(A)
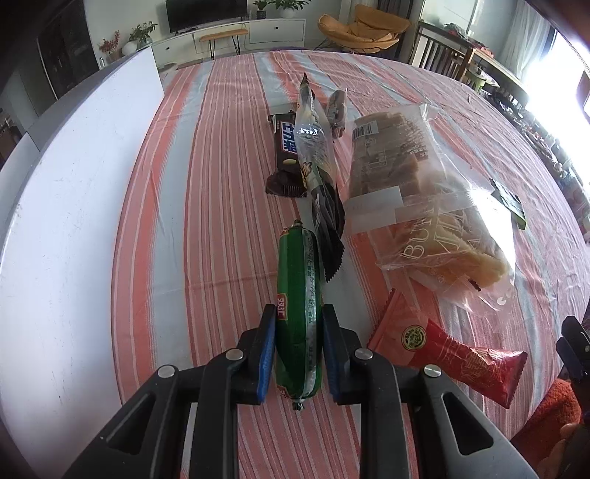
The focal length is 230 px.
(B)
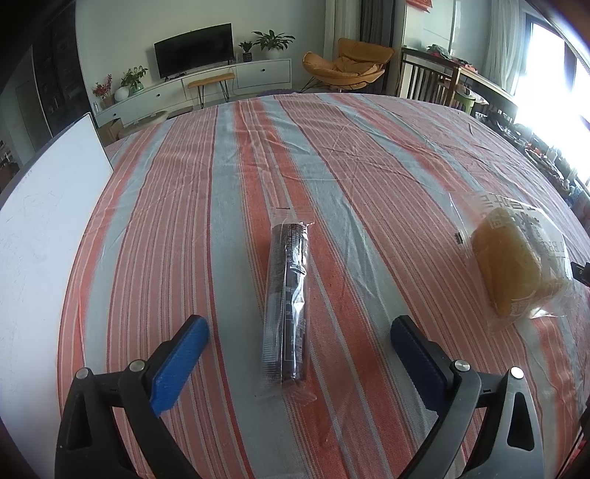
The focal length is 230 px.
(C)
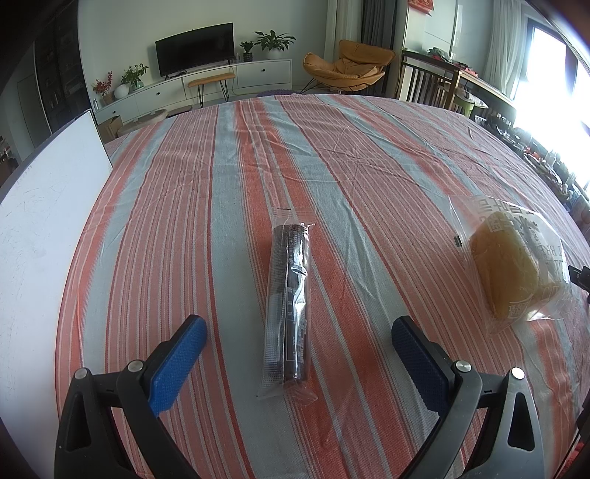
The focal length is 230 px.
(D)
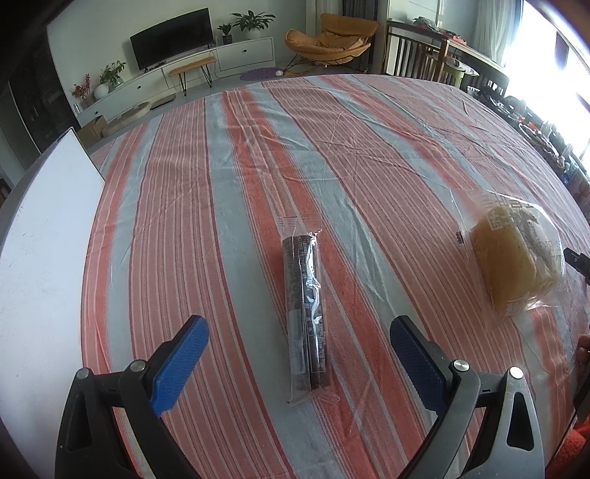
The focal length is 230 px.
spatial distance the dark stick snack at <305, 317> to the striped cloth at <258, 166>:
0.14 m.
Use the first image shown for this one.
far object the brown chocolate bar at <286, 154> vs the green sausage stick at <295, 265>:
The brown chocolate bar.
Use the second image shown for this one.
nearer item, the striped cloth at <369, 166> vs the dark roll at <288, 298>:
The dark roll.
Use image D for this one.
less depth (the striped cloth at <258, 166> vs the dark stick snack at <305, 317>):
The dark stick snack.
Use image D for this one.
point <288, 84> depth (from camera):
0.30 m.
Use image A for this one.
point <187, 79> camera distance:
0.28 m.
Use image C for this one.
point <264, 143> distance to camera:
0.22 m.
